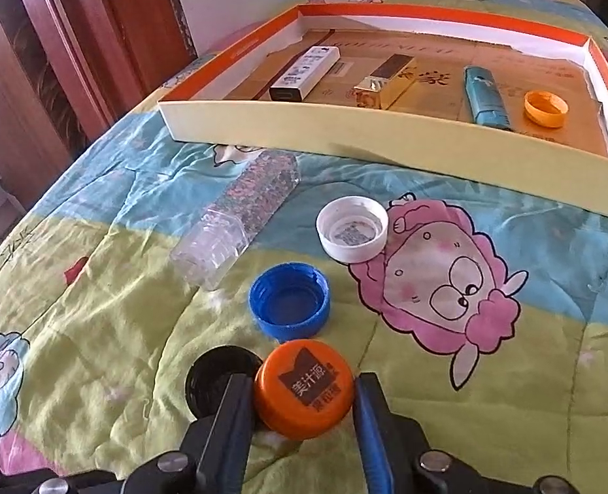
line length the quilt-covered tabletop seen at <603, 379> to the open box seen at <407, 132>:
5.6in
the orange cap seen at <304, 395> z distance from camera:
4.3in
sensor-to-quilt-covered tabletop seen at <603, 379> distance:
4.4in
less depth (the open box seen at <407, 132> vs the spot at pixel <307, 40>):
the open box seen at <407, 132>
